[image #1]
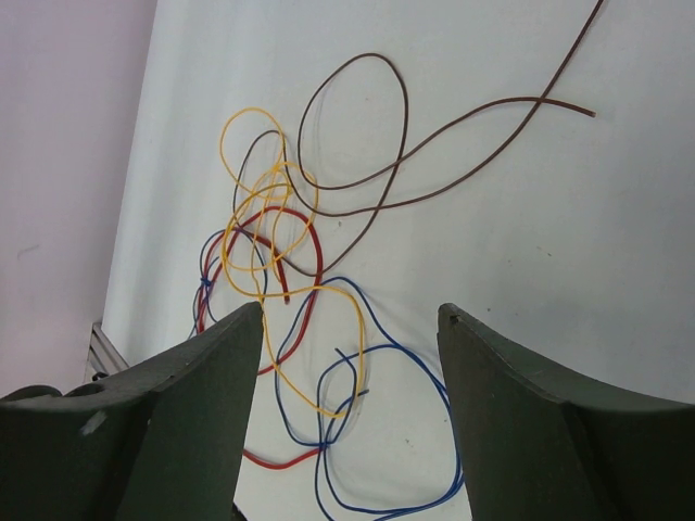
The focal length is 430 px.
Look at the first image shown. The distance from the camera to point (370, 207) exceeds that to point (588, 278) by 99 millimetres.
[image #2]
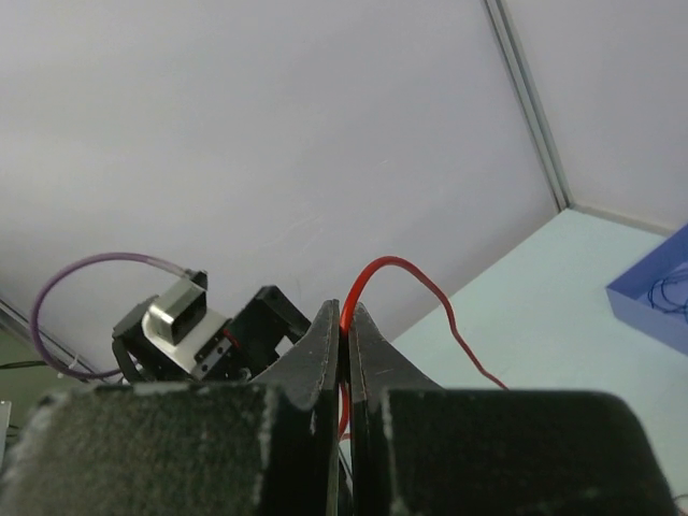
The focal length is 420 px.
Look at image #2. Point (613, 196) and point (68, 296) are 1054 millimetres apart.
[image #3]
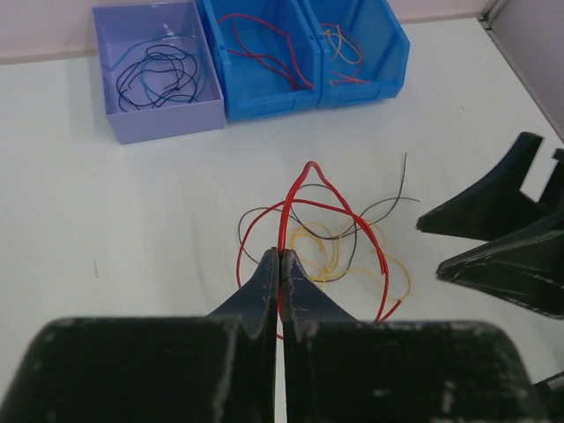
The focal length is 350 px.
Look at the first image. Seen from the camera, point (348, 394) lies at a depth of 270 millimetres.
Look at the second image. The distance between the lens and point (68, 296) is 727 millimetres.
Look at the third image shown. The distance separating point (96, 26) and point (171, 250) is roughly 388 millimetres.
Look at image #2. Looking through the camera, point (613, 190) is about 836 millimetres away.
